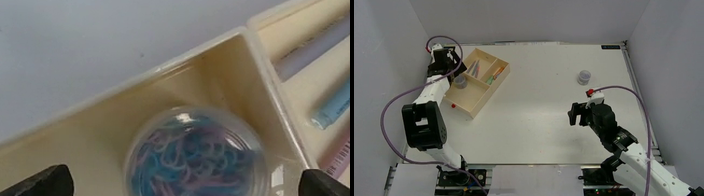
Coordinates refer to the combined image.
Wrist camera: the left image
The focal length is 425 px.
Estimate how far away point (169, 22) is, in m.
0.212
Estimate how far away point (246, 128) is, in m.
0.167
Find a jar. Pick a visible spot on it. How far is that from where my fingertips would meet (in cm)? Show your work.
Where the fingertips would meet: pixel (183, 177), depth ≈ 14.9 cm
Jar: pixel (197, 178), depth ≈ 16.7 cm
Forward = object depth - fingertip depth = 16.7 - 14.9 = 1.8 cm
Right of the fingertips ≈ 0.5 cm
Down from the fingertips ≈ 0.2 cm
Straight-line distance = sqrt(forward^2 + right^2 + down^2) = sqrt(1.8^2 + 0.5^2 + 0.2^2) = 1.9 cm
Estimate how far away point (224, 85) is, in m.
0.212
